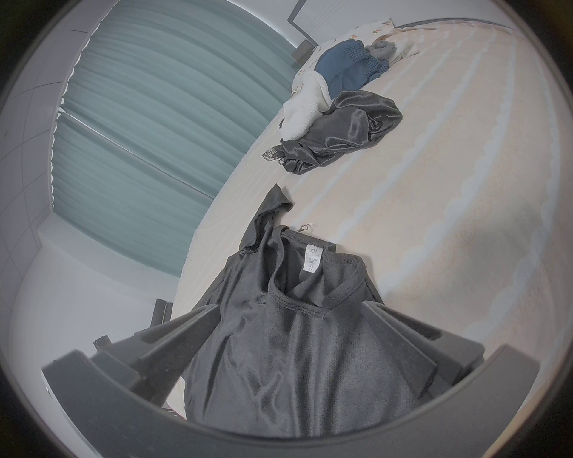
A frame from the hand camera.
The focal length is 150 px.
> In this picture, how far from the camera is the spot at (163, 146), in millimeters? Roughly is fine. Leave out the unit.
1141
> What's the distance between the spot at (320, 140) and the spot at (218, 112), in millimeters? Roughly is fine. Leave out the unit.
1421
> So how far away from us is the spot at (392, 157) in this picture, in millimeters? Roughly is fine. Leave out the unit.
154
> What is the distance between the camera and the spot at (328, 251), in millimeters? Roughly is fine. Leave out the unit.
151
> Which sits in front relative to the camera, the spot at (303, 166) or the spot at (218, 112)?
spot at (303, 166)
> Estimate the distance from the camera to the spot at (189, 150). (in millimeters) Roughly is fine. Leave out the unit.
1247
> Along the viewing direction, how far away is the spot at (320, 140), in millimeters? Roughly is fine. Leave out the unit.
235
